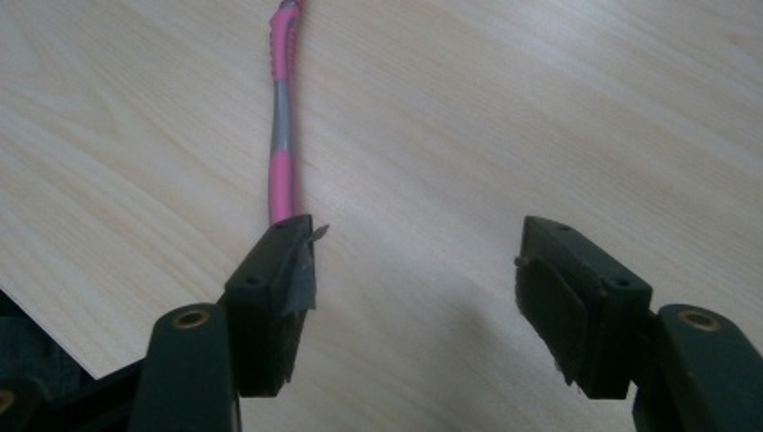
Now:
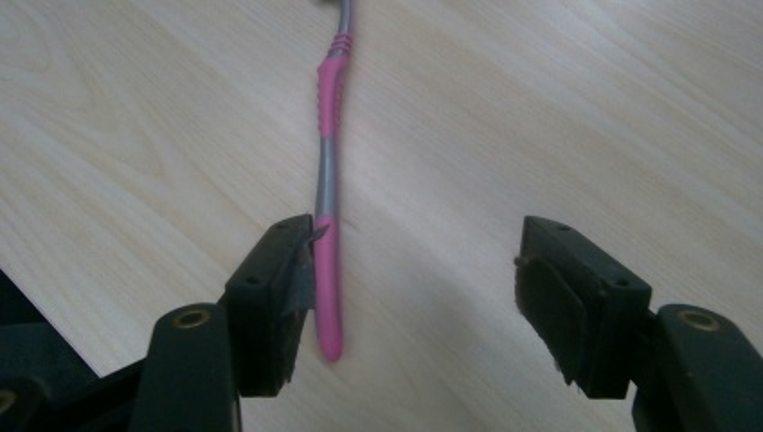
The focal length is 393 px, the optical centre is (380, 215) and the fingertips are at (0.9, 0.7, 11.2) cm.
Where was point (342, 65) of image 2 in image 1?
[295, 15]
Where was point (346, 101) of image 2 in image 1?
[300, 52]
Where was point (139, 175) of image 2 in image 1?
[90, 133]
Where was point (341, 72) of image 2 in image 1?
[293, 22]
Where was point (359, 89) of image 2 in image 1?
[312, 40]
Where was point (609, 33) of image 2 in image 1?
out of view
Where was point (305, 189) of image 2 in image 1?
[262, 136]
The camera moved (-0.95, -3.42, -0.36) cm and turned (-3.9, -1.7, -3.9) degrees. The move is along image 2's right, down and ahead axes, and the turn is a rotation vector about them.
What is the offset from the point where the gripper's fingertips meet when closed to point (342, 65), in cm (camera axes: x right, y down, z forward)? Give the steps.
Match in image 1: (295, 15)
Lens distortion: small
Corrected for the turn = (295, 15) rotated by (3.9, 1.7, 3.9) degrees = (319, -24)
Parallax in y = -24 − 65 = -89 px
Pixels from centre = -24 − 215 = -239 px
Depth = (focal length × move down − pixels from centre × move ahead) ÷ parallax = (393 × (-3.42) − (-239) × (-0.36)) ÷ (-89) = (-1344.06 − 86.04) ÷ (-89) = -1430.1 ÷ (-89) = 16.1 cm
Right of the camera = (x − centre x) × depth ÷ focal length = (342 − 380) × 16.1 ÷ 393 = -1.6 cm
Down from the camera = (y − centre y) × depth ÷ focal length = (65 − 215) × 16.1 ÷ 393 = -6.1 cm
From the fingertips = (right, down, depth) − fingertips = (-1.6, -6.1, 16.1) − (0.9, 0.7, 11.2) = (-2.5, -6.8, 4.9) cm
If I closed now, would that point be between the fingertips? no
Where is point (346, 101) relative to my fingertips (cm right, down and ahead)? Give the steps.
Match in image 1: (300, 52)
Lens distortion: small
Corrected for the turn = (300, 52) rotated by (3.9, 1.7, 3.9) degrees = (322, 16)
Parallax in y = 16 − 101 = -85 px
Pixels from centre = 16 − 215 = -199 px
Depth = (focal length × move down − pixels from centre × move ahead) ÷ parallax = (393 × (-3.42) − (-199) × (-0.36)) ÷ (-85) = (-1344.06 − 71.64) ÷ (-85) = -1415.7 ÷ (-85) = 16.7 cm
Right of the camera = (x − centre x) × depth ÷ focal length = (346 − 380) × 16.7 ÷ 393 = -1.4 cm
Down from the camera = (y − centre y) × depth ÷ focal length = (101 − 215) × 16.7 ÷ 393 = -4.8 cm
From the fingertips = (right, down, depth) − fingertips = (-1.4, -4.8, 16.7) − (0.9, 0.7, 11.2) = (-2.3, -5.5, 5.5) cm
If I closed now, would that point be between the fingertips? no
